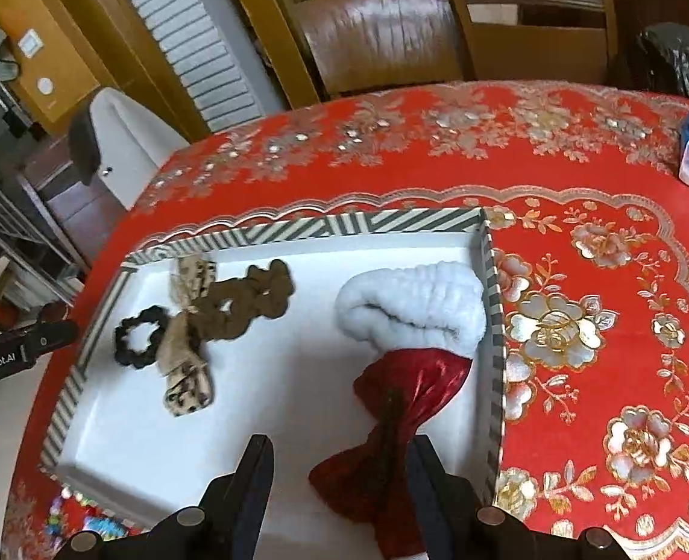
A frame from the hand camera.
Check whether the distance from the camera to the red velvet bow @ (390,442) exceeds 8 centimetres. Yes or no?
yes
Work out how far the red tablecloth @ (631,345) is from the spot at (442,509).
Around 18.8 centimetres, point to point.
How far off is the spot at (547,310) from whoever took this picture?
I'd say 21.2 centimetres.
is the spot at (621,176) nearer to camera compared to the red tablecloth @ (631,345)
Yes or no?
no
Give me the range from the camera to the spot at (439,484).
It's roughly 8.3 centimetres from the lens.
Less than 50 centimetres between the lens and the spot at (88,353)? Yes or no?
yes
